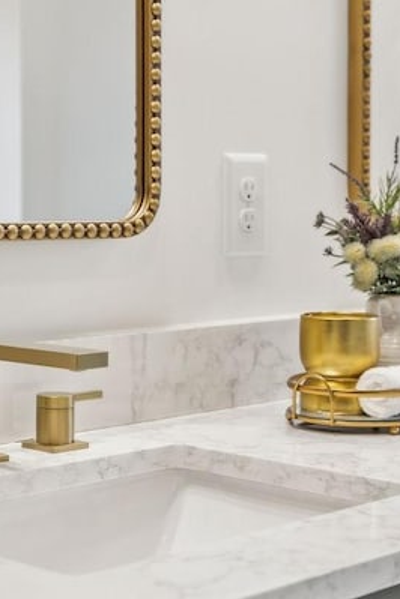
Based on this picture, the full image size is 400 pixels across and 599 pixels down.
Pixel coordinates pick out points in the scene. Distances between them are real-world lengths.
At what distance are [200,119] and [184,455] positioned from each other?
44 centimetres

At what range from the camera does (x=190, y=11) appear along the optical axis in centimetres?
159

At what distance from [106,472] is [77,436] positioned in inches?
5.6

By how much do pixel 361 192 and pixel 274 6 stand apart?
0.27m

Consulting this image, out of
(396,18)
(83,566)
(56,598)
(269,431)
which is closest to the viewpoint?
(56,598)

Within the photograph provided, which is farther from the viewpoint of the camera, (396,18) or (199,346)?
(396,18)

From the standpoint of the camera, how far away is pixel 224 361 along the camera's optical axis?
1630 millimetres

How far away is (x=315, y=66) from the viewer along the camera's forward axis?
5.84 ft

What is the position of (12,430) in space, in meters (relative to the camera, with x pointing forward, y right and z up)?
(1.40, -0.19, -0.13)

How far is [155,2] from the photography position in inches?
60.2

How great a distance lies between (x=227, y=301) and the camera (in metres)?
1.67

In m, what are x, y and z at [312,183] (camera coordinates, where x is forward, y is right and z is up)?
(1.78, 0.14, 0.15)

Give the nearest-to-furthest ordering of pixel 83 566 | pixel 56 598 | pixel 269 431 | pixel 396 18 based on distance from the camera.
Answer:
pixel 56 598
pixel 83 566
pixel 269 431
pixel 396 18

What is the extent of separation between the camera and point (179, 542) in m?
1.34

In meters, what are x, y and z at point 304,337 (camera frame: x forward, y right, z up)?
(1.56, 0.12, -0.04)

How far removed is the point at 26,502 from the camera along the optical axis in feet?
4.07

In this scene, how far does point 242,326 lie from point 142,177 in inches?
9.2

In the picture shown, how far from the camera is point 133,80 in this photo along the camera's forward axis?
5.00ft

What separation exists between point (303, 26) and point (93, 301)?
0.50 m

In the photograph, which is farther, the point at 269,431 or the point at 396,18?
the point at 396,18

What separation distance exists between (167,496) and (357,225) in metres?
0.44

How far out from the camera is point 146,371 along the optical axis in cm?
153

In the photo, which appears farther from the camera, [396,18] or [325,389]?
[396,18]
